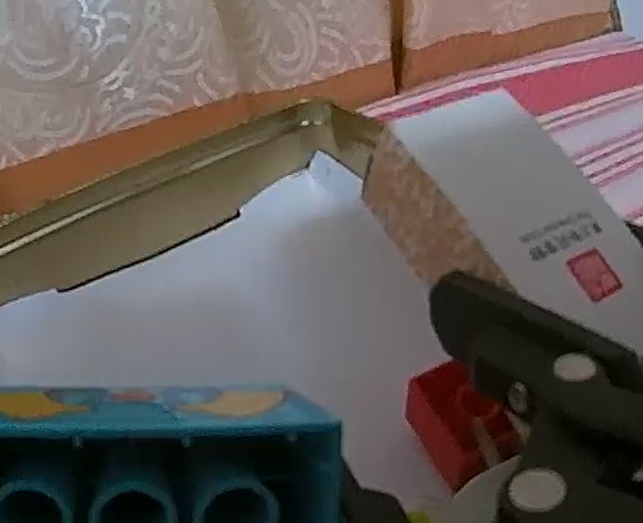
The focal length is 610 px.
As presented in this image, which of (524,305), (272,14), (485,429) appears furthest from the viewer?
(272,14)

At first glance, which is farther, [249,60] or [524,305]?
[249,60]

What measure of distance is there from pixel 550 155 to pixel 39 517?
13.3cm

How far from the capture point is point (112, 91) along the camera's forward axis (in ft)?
0.971

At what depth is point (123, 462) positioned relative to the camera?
86mm

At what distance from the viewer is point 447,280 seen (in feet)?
0.413

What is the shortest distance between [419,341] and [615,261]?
0.102m

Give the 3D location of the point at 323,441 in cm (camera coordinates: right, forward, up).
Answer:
(0.1, 9.1, -2.7)

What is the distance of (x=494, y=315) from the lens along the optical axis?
113 millimetres

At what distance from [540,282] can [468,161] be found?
33 millimetres

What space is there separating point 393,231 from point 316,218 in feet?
0.415

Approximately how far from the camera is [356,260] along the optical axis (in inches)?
9.94

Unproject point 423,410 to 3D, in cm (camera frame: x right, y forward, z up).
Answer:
(3.1, 17.4, -4.2)

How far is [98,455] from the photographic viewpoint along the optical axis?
9.1 centimetres

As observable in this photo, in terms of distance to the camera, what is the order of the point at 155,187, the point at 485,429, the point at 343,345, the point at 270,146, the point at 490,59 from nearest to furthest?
the point at 485,429 < the point at 343,345 < the point at 155,187 < the point at 270,146 < the point at 490,59

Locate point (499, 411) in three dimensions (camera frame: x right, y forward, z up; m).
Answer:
(0.051, 0.162, -0.040)

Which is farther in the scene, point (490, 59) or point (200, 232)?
point (490, 59)

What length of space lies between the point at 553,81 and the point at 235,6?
231 millimetres

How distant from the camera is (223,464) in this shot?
0.090 m

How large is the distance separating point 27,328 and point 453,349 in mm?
178

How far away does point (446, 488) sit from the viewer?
0.172 metres

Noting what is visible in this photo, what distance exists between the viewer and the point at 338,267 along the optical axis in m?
0.250

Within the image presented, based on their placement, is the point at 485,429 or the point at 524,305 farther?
the point at 485,429
